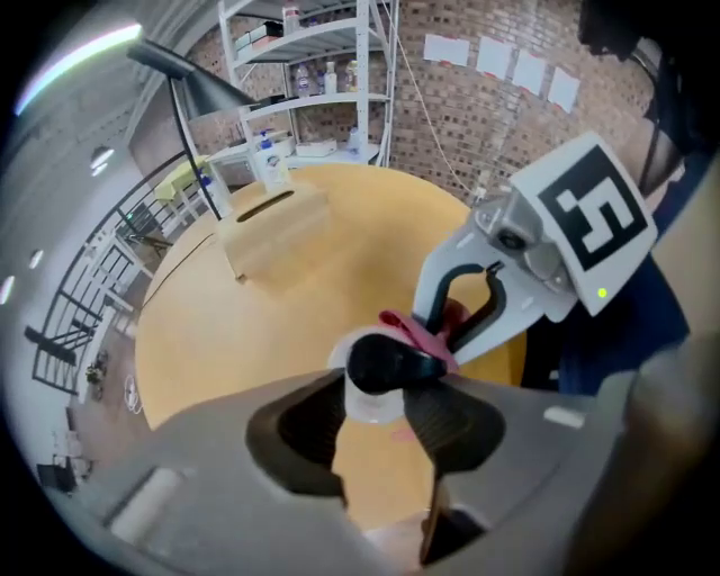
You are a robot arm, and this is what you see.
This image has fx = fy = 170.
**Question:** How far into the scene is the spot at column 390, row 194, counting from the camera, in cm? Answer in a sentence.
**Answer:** Relative to the camera, the spot at column 390, row 194 sits at a depth of 45.5 cm.

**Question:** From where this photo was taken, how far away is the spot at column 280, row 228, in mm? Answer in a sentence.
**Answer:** Relative to the camera, the spot at column 280, row 228 sits at a depth of 297 mm.

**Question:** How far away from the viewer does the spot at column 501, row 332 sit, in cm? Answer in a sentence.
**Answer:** The camera sees the spot at column 501, row 332 at a depth of 10.5 cm.

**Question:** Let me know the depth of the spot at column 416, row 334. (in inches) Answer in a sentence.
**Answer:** From where the picture was taken, the spot at column 416, row 334 is about 4.6 in away.

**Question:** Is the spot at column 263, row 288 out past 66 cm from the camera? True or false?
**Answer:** False

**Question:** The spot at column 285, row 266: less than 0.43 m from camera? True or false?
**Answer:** True

